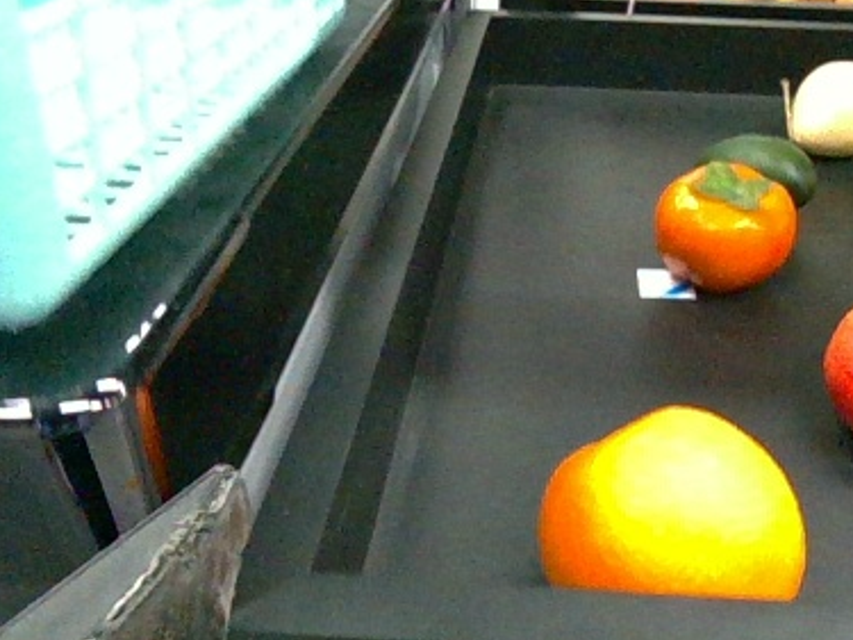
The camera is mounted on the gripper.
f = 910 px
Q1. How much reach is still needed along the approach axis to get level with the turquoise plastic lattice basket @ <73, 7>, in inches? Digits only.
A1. 5.3

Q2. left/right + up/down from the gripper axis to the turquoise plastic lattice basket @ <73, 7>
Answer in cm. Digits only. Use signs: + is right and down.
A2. [-11.1, -2.7]

